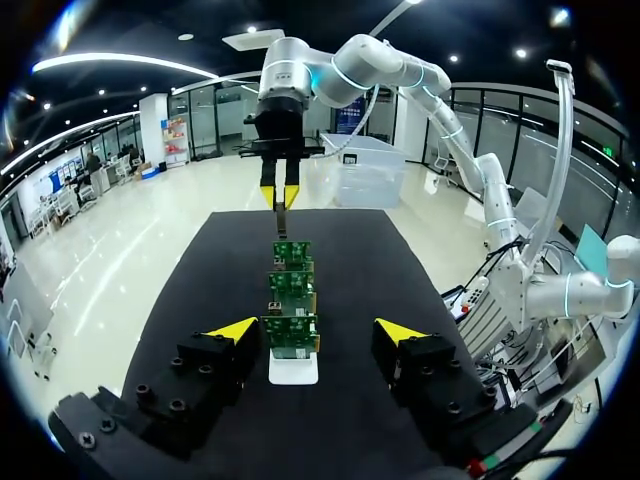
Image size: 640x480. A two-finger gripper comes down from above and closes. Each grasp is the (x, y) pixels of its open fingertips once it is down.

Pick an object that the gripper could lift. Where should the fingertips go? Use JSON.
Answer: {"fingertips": [[260, 332], [321, 330]]}

